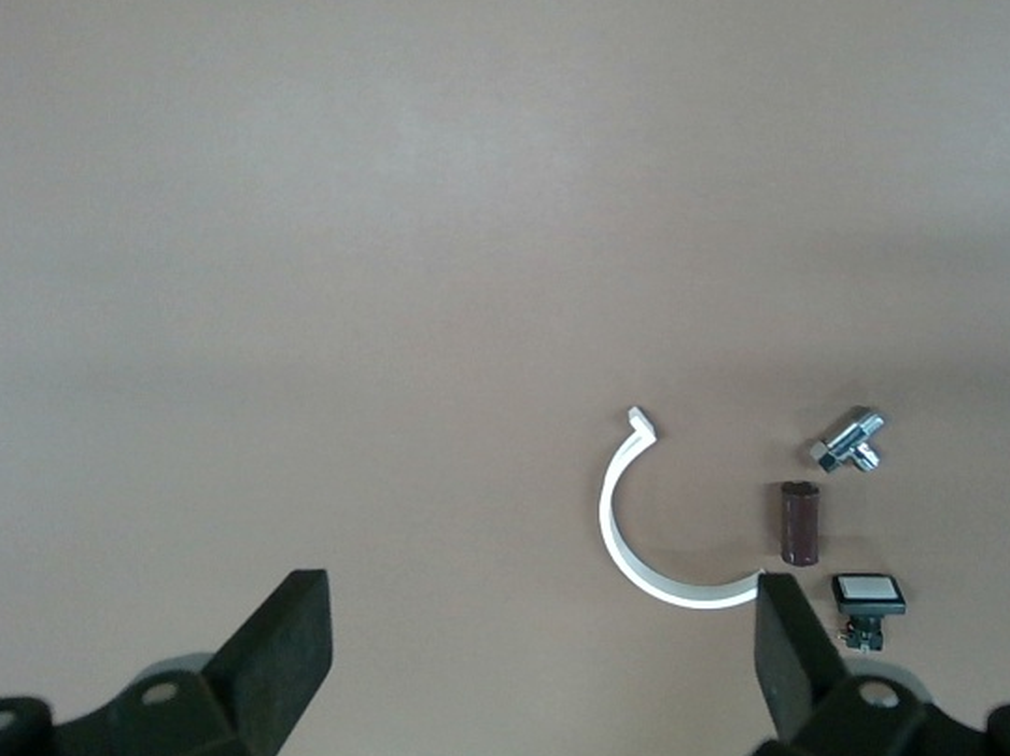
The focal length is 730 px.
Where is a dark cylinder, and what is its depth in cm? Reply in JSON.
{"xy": [799, 495], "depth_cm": 56.2}
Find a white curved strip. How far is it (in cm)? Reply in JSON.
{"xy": [676, 592], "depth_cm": 59.8}
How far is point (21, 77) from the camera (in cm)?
59.0
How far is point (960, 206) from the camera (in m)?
0.528
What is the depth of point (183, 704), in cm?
10.2
